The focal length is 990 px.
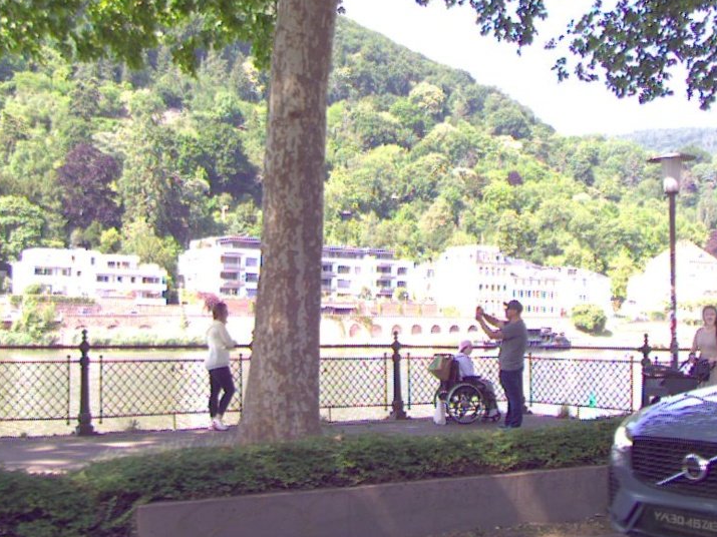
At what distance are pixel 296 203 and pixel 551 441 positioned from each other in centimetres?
292

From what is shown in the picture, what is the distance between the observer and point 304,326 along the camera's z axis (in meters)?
8.80

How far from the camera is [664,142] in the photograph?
14101 millimetres

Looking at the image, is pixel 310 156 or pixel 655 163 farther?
pixel 655 163

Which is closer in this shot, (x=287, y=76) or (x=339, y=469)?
(x=339, y=469)

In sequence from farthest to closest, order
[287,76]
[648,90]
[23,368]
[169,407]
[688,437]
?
[648,90]
[169,407]
[23,368]
[287,76]
[688,437]

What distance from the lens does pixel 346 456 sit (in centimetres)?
665

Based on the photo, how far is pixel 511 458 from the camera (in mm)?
7747

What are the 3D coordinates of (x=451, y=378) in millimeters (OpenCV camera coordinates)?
(1337, 1550, 14575)

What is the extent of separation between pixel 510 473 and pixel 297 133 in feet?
10.9

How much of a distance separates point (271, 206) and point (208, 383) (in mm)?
5099

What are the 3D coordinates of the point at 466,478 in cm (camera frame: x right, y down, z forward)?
(76, 145, 713)

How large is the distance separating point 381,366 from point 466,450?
7.90m

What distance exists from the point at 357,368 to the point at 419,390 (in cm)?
119

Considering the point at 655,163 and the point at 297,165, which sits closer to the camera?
the point at 297,165

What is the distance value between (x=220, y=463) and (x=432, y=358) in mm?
8645

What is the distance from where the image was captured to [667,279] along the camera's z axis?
14153mm

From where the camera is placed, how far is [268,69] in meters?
8.86

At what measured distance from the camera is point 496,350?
44.0 ft

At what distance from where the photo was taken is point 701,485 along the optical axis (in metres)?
5.90

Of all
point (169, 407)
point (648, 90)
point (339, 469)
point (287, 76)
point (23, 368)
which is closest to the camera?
point (339, 469)

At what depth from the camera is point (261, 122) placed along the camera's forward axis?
872 centimetres

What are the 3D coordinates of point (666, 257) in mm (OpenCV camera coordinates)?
(4266, -129, 14175)
